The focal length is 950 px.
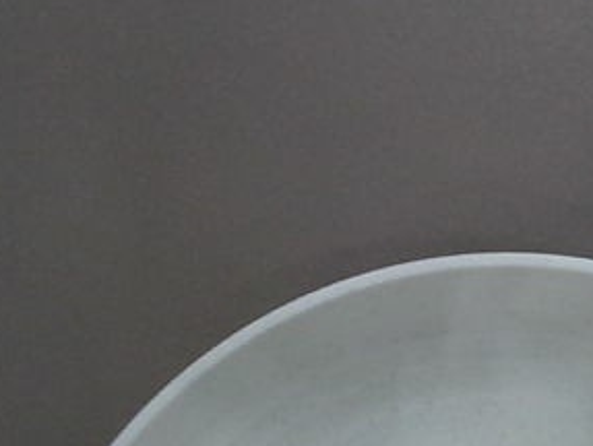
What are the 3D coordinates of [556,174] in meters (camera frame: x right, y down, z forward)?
(0.060, -0.011, 0.218)

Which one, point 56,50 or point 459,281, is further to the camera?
point 56,50

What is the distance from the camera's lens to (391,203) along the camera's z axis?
0.223m

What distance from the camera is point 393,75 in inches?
9.08

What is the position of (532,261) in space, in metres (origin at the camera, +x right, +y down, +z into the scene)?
(0.048, 0.008, 0.191)

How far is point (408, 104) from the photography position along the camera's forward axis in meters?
0.228

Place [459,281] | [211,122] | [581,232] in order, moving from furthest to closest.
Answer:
[211,122]
[581,232]
[459,281]

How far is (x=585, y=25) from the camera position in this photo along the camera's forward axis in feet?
0.742

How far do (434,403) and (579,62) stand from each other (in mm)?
88

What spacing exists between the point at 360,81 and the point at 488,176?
3.9cm

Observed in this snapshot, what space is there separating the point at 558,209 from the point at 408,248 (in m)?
0.036

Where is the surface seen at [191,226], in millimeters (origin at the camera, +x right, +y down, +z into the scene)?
(-25, 1, 229)

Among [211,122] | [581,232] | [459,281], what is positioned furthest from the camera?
[211,122]

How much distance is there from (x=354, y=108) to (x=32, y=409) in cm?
10.3

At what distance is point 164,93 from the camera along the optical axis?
238mm

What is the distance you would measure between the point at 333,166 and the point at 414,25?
0.040 m

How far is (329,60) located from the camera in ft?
0.768

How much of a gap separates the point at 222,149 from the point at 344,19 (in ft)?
0.142

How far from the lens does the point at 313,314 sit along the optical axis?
194mm

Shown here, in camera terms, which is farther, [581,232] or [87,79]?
[87,79]

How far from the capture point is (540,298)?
19.3 cm

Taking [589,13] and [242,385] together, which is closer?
[242,385]

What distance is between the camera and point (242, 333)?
193 mm
